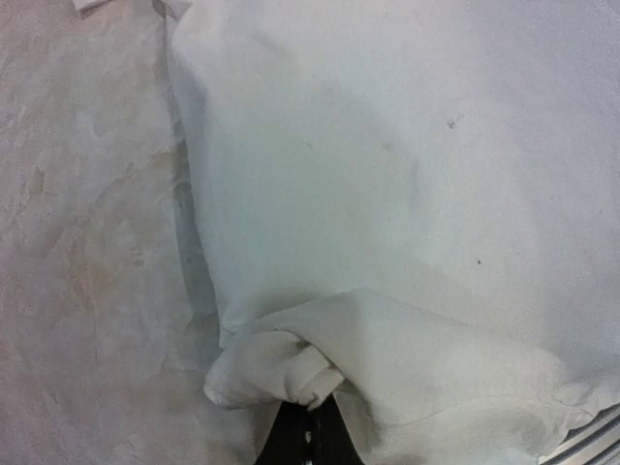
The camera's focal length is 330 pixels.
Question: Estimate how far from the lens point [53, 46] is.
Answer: 174 millimetres.

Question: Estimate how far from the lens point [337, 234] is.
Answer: 163 millimetres.

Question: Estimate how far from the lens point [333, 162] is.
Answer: 166 millimetres.

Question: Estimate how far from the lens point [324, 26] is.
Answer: 174 millimetres.

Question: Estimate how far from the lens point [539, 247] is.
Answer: 163 millimetres.

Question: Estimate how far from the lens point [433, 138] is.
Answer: 168 millimetres.

